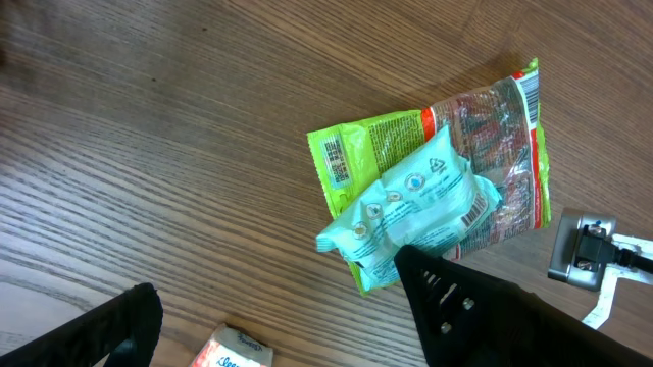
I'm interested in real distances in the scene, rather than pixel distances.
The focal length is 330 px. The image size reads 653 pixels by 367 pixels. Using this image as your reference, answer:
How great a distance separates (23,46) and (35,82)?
0.020 metres

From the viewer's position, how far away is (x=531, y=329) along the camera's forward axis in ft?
0.253

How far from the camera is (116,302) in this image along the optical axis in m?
0.079

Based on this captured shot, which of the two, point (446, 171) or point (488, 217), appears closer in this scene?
point (446, 171)

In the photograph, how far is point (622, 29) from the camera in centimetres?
26.0

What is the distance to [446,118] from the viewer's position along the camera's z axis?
23.3 centimetres

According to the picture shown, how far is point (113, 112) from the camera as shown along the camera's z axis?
214 millimetres

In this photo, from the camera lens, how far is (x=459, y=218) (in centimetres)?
22.8

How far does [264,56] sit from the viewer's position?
220 millimetres

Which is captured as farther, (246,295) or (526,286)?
(526,286)

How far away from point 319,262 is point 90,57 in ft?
0.690

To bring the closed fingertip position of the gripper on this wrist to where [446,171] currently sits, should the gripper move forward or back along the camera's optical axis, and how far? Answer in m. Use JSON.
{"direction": "forward", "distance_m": 0.120}

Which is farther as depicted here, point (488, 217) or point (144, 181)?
point (488, 217)

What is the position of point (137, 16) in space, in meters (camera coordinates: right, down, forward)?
(-0.117, -0.103, 0.201)

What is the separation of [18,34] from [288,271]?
230 millimetres

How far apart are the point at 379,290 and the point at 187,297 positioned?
15.7 centimetres

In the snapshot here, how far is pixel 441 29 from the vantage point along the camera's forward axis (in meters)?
0.235

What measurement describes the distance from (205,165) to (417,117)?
153mm

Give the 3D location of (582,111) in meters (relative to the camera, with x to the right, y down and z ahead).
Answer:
(0.212, -0.061, 0.273)

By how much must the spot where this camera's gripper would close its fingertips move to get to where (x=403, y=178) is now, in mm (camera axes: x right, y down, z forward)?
(51, -37, 125)

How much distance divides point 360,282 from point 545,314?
0.665ft

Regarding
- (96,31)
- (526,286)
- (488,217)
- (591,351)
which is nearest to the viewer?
(591,351)

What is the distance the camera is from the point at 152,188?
0.231 meters

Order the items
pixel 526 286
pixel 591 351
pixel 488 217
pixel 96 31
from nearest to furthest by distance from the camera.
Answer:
1. pixel 591 351
2. pixel 96 31
3. pixel 488 217
4. pixel 526 286

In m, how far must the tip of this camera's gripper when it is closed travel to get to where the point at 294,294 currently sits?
0.188

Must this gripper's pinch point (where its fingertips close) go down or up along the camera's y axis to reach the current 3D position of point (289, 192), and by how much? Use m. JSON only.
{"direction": "up", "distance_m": 0.028}

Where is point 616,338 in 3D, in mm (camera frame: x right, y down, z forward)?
(313, 168, 356)
